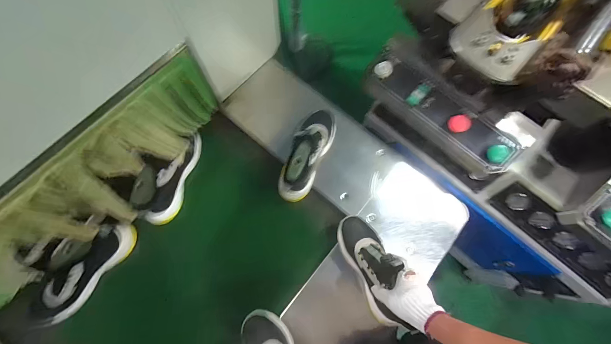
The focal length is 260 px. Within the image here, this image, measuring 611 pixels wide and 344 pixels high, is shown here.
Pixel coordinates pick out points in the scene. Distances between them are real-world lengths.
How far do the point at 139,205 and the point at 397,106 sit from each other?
68.5cm

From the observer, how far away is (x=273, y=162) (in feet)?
2.412

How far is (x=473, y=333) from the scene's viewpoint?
1.343 ft

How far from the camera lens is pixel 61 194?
1.813ft

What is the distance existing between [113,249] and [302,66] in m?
1.318

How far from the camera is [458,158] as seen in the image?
67.7cm

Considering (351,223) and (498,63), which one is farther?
(351,223)

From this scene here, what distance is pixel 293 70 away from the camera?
1567 millimetres

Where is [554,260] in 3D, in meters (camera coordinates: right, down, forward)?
(0.743, 0.265, 0.780)

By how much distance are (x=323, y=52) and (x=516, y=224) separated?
4.251ft

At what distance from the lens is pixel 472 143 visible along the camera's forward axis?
0.613m

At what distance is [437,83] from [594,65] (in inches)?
12.52

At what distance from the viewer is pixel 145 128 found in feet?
2.051

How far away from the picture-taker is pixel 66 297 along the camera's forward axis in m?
0.585

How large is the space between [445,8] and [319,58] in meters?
1.108

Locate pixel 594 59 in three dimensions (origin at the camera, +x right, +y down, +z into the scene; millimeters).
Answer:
(630, -245, 569)

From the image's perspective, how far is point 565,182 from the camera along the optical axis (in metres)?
0.687

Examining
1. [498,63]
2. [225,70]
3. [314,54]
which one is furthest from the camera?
[314,54]

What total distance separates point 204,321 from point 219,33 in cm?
71.8

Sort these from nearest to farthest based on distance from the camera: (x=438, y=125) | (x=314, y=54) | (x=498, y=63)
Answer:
(x=498, y=63)
(x=438, y=125)
(x=314, y=54)

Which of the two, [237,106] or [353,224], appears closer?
[353,224]

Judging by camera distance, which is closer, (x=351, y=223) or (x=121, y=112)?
(x=121, y=112)

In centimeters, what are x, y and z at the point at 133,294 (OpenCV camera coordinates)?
(-43.7, 31.1, 66.4)
